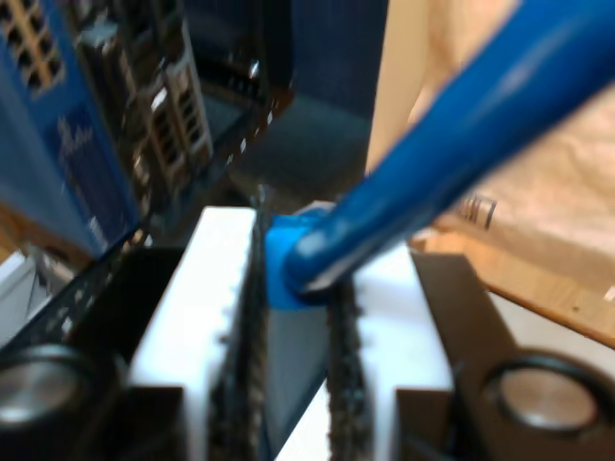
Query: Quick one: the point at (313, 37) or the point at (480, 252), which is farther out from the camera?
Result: the point at (480, 252)
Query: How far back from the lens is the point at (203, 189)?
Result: about 51.0 centimeters
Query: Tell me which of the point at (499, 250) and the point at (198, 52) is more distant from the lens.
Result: the point at (198, 52)
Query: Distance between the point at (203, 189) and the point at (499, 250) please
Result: about 26.4 centimeters
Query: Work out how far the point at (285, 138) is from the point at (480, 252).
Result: about 63.8 centimeters
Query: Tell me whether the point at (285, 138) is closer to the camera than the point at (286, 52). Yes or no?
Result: no
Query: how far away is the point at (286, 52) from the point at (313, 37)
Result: about 3.2 centimeters
